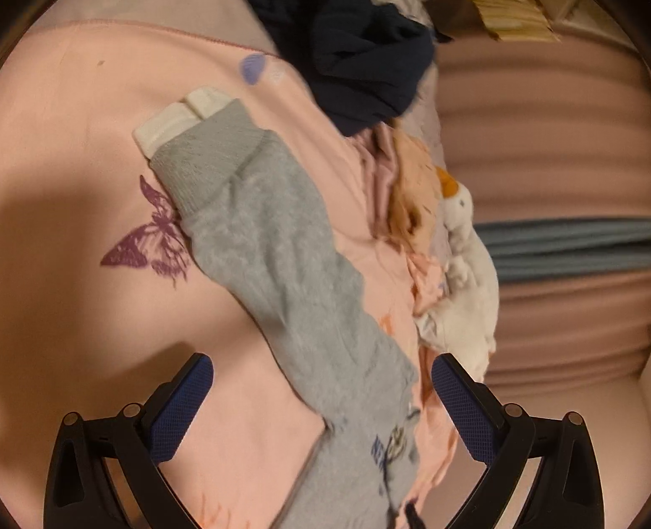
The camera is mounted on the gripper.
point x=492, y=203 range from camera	43.0 inches
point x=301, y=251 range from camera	7.3 inches
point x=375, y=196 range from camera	13.9 inches
